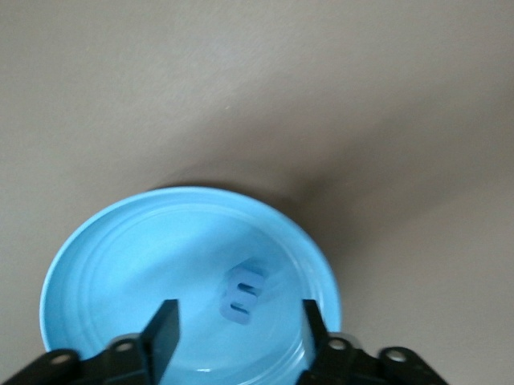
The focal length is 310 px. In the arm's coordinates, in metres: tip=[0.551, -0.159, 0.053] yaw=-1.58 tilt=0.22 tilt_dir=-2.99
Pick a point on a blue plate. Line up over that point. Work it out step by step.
Blue plate: pixel (213, 249)
Spot straight below the gripper: (241, 263)
Offset right in the picture ≈ -0.019 m
Offset up in the picture ≈ 0.012 m
Picture right, in the arm's axes = (cos(yaw), sin(yaw)) = (cos(-1.58), sin(-1.58)) = (-0.009, -1.000)
Picture up, in the arm's axes = (-sin(yaw), cos(yaw)) = (1.000, -0.009)
Move = offset right · picture right + offset up · picture up = -0.019 · (-0.009, -1.000) + 0.012 · (1.000, -0.009) = (0.012, 0.019) m
Goal = tip + move = (0.551, -0.159) + (0.012, 0.019) = (0.563, -0.140) m
Distance to move = √(0.012² + 0.019²) = 0.022 m
Already lined up (within 0.02 m)? 0.022 ≥ 0.02, so no
